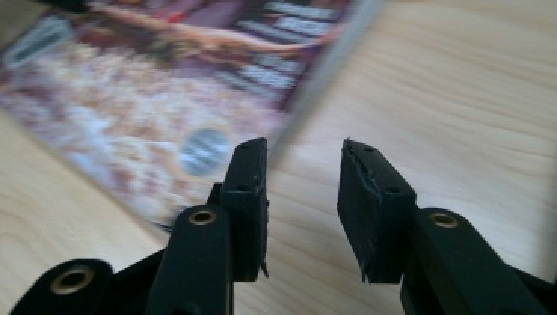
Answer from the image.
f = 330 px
1. Depth to the spot at x=109, y=113, please.
It's about 163 mm away.
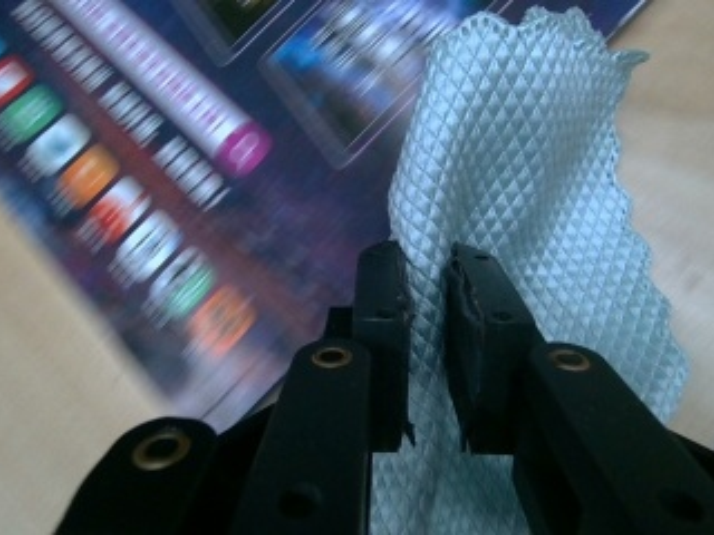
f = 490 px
2. Depth to the spot at x=447, y=215, please.
It's about 92 mm away.
